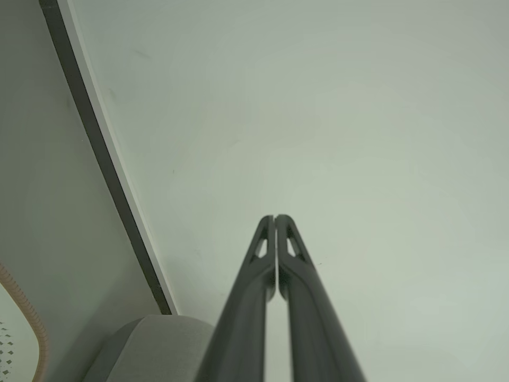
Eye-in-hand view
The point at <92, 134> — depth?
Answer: around 66.4cm
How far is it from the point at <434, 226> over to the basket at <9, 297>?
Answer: around 89.8cm
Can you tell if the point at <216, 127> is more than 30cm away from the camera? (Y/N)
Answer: Y
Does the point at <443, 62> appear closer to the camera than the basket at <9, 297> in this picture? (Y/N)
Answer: N
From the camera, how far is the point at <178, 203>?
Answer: around 74.3cm
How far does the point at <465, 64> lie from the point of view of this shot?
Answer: around 50.3cm
